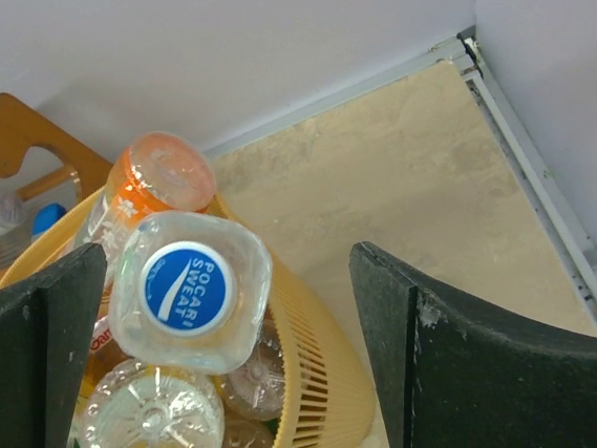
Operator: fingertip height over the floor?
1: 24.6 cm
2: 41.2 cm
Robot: 2: 41.2 cm
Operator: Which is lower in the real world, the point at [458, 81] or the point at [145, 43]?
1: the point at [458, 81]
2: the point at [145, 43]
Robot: 1: the point at [458, 81]
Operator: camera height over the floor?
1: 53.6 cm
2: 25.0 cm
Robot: 1: 53.6 cm
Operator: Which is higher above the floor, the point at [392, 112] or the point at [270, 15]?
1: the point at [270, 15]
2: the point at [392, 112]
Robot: 1: the point at [270, 15]
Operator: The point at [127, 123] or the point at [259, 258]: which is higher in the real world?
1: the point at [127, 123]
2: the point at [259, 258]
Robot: 2: the point at [259, 258]
